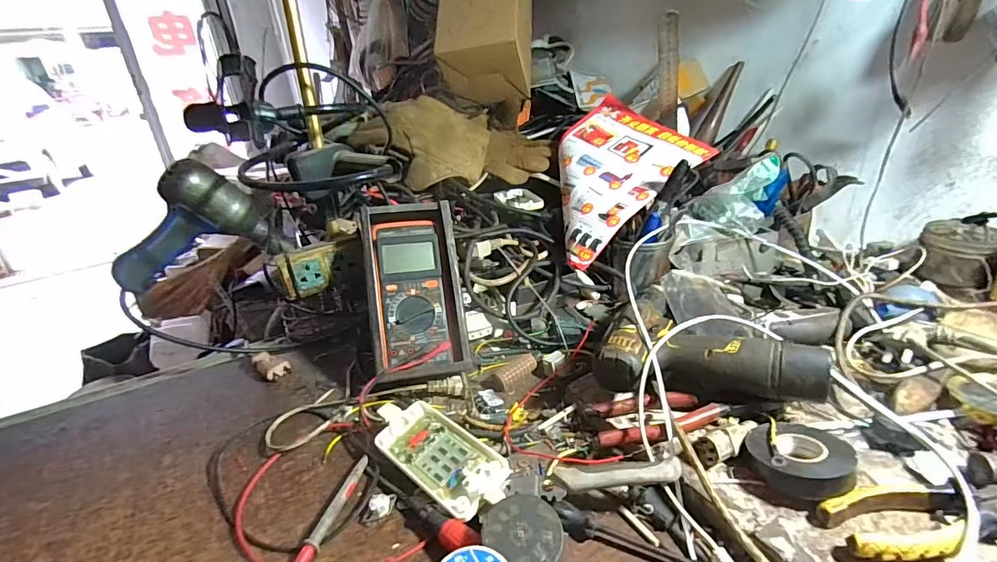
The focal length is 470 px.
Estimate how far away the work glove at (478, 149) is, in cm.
77.4
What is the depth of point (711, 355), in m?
0.45
